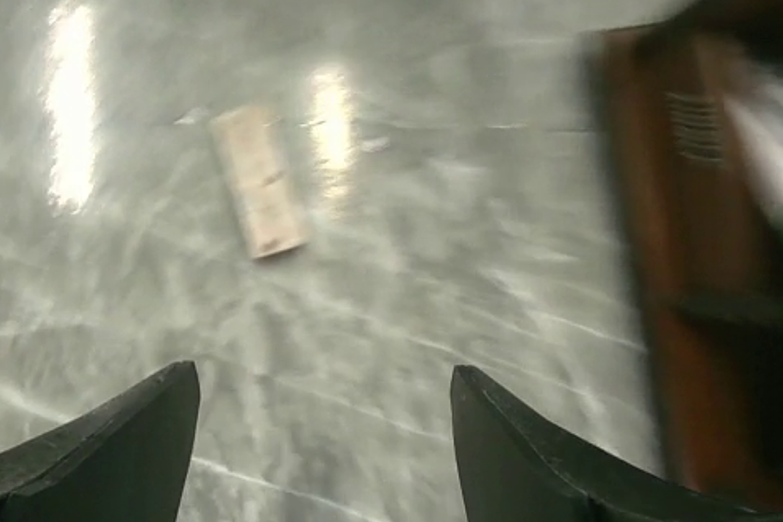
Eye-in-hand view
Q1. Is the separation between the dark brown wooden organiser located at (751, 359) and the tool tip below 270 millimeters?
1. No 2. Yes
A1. 2

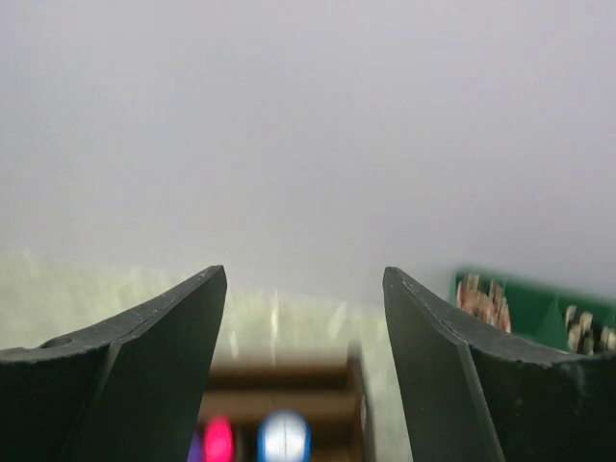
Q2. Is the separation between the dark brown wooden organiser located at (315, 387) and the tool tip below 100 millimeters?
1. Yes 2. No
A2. 2

